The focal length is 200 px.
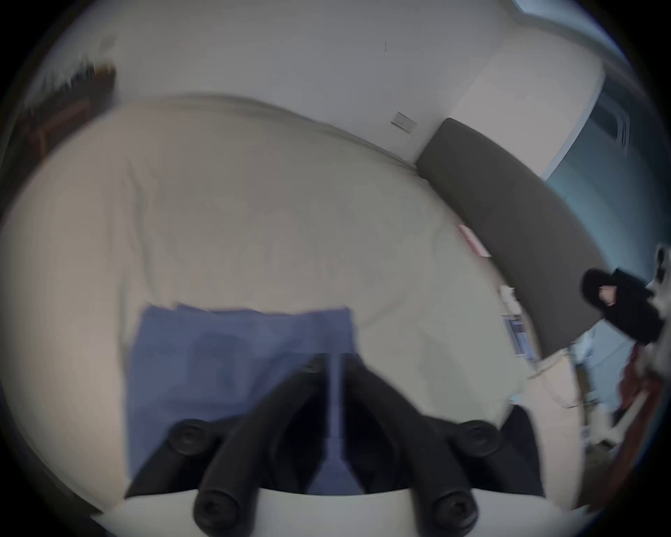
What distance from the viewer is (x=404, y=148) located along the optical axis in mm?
1212

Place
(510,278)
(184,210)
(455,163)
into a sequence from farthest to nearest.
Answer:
(455,163), (510,278), (184,210)

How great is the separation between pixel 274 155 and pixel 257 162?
8.5cm

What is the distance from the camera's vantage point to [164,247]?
0.680 ft

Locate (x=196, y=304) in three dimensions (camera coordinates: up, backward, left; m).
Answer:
(-0.041, -0.191, 0.161)

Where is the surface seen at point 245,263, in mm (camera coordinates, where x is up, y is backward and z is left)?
(8, -252, 123)

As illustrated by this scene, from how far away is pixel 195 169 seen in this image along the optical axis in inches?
12.86

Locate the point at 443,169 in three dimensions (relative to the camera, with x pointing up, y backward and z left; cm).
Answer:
(67.1, -110.2, -72.6)

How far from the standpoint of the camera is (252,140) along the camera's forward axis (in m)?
0.514

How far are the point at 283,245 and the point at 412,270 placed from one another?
0.875ft

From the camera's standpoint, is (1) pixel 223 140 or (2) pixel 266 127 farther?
(2) pixel 266 127

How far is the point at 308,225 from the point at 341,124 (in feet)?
3.513

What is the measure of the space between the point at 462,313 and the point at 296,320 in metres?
0.374

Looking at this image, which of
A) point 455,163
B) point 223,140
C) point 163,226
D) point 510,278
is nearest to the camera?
point 163,226

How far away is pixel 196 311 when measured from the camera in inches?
7.19

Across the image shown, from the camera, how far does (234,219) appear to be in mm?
290

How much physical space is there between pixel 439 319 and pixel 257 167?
0.523m

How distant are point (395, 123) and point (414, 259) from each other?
1159mm

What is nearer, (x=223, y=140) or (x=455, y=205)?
(x=223, y=140)

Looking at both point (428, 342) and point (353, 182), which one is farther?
point (353, 182)

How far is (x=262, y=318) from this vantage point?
209 millimetres

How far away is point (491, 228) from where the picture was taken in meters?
0.815

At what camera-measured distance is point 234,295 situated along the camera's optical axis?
219 mm
